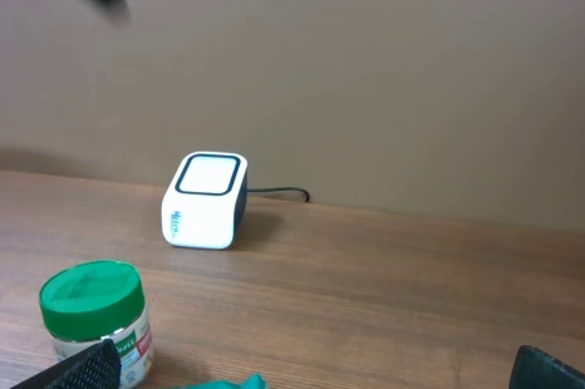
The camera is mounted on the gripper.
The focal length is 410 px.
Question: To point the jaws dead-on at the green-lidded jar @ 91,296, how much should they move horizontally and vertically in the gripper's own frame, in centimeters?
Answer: 15.1 to the left; 9.1 down

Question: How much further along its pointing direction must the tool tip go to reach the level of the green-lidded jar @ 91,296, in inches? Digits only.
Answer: 5.9

